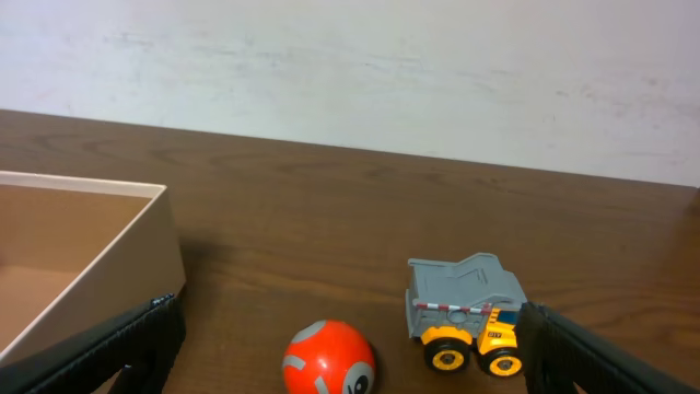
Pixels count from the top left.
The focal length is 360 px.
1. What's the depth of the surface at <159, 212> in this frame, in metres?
~0.267 m
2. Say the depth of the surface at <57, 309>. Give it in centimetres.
~17.8 cm
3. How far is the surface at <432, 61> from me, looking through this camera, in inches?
~20.8 in
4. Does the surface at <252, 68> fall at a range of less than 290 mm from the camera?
no
